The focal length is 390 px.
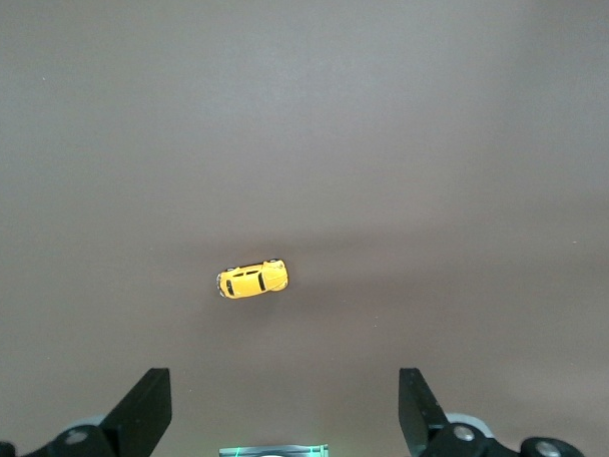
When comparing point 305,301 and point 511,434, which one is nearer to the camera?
point 305,301

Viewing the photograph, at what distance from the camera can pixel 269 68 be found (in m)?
0.558

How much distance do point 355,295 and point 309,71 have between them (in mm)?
353

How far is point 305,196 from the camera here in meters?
0.601

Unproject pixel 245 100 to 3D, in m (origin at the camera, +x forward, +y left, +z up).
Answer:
(0.568, 0.086, 0.187)

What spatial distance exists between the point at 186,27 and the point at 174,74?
66 mm

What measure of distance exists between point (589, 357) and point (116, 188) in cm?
83.9

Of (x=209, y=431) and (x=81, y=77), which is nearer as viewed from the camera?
(x=81, y=77)

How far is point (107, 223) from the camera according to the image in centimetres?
60.9

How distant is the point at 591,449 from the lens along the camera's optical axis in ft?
2.312

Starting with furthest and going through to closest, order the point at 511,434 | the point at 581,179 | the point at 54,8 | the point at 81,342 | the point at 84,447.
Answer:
the point at 511,434, the point at 81,342, the point at 581,179, the point at 54,8, the point at 84,447

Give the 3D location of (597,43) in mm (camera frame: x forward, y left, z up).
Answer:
(552, -425, 268)

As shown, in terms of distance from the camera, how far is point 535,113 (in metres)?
0.573

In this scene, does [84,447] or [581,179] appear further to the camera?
[581,179]

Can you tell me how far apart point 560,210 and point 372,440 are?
51.0cm

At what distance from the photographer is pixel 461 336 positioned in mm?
654

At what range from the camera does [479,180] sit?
0.595 metres

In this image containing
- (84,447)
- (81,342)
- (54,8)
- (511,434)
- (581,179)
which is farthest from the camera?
(511,434)

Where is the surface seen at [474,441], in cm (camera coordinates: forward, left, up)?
(10.0, -4.5, -5.6)

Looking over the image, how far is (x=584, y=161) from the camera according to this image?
589 mm

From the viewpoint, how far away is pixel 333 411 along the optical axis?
0.686 metres

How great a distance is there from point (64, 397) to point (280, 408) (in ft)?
1.237

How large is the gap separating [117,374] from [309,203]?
0.441m
